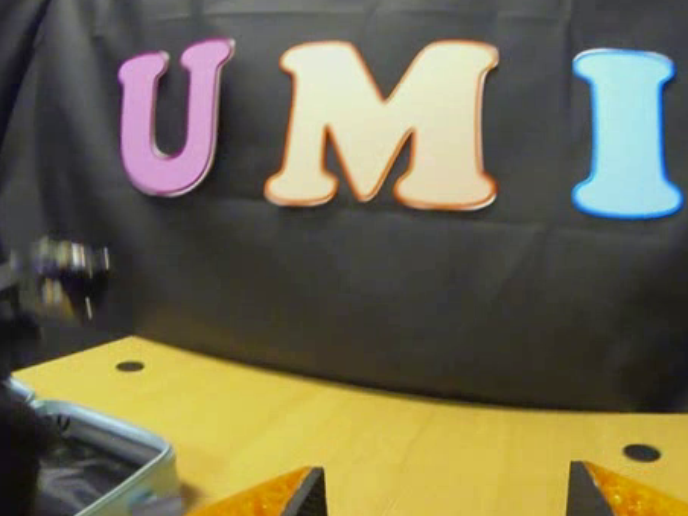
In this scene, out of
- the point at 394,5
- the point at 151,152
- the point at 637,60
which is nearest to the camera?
the point at 637,60

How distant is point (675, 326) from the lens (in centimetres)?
61.0

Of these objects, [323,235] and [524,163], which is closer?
[524,163]

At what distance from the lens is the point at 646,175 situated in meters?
0.61

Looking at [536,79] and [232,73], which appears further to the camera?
[232,73]

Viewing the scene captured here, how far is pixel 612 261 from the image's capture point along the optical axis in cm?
63.3

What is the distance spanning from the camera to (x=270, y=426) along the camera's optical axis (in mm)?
620

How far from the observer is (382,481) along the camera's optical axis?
0.50 meters

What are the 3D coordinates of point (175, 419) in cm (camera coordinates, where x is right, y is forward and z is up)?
(-24.4, 61.6, -24.8)

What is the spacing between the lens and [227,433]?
23.20 inches

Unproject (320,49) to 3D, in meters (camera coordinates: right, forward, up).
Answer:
(-0.053, 0.730, 0.384)

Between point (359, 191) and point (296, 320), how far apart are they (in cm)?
25.8

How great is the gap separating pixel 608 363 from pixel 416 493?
0.39 meters

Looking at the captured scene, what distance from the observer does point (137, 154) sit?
0.82 meters

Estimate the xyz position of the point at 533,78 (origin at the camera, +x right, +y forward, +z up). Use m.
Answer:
(0.277, 0.652, 0.315)

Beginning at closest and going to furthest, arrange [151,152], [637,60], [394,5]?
[637,60]
[394,5]
[151,152]

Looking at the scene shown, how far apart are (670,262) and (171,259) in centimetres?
82.9

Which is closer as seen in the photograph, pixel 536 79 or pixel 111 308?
pixel 536 79

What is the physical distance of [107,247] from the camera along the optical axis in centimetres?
87.8

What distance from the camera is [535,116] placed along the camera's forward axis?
656 millimetres

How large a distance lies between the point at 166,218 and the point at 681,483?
2.984ft

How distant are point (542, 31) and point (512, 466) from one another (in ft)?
2.37

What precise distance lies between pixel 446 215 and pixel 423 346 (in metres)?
0.23
